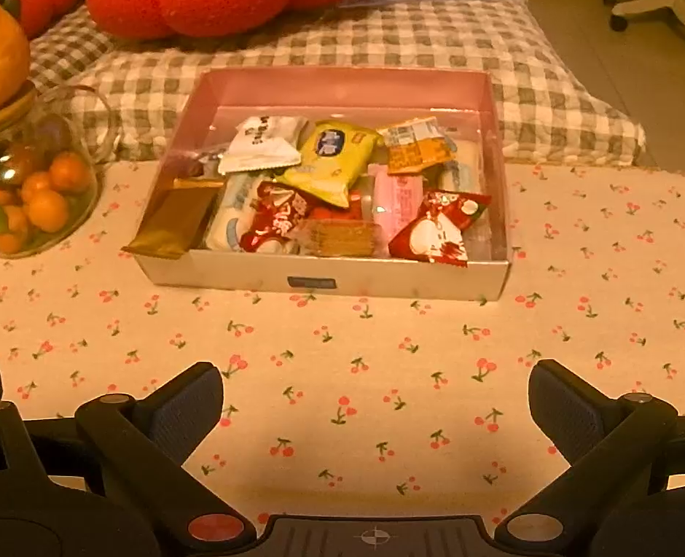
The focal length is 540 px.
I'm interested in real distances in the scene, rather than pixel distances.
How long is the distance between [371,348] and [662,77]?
1489 millimetres

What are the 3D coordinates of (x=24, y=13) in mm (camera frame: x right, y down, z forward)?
(-473, -372, 626)

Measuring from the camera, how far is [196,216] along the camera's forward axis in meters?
0.369

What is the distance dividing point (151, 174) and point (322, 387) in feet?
0.936

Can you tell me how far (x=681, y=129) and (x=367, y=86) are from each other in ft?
3.646

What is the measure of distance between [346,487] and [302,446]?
0.035 meters

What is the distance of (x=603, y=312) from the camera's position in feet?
1.108

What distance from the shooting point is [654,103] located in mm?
1234

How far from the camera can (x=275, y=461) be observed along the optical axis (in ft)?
0.930

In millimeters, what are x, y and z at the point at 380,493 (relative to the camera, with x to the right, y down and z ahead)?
(18, 112, 267)

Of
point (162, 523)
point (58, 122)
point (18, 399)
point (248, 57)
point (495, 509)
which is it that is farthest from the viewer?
point (248, 57)

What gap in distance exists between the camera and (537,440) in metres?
0.278

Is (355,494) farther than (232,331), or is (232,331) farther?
(232,331)

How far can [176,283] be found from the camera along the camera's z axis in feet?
1.244

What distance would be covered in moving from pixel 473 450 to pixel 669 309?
181 mm

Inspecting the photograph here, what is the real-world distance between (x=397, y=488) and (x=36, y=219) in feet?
1.193

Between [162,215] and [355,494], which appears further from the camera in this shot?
[162,215]

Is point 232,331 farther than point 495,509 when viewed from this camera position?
Yes

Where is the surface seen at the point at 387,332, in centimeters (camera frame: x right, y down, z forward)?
(2.8, 3.4, 34.1)

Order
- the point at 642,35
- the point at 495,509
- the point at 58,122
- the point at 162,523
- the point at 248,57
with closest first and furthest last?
the point at 162,523 → the point at 495,509 → the point at 58,122 → the point at 248,57 → the point at 642,35

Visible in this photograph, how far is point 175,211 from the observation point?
1.213 feet

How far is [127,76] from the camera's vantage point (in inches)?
19.38

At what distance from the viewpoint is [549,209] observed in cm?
41.5
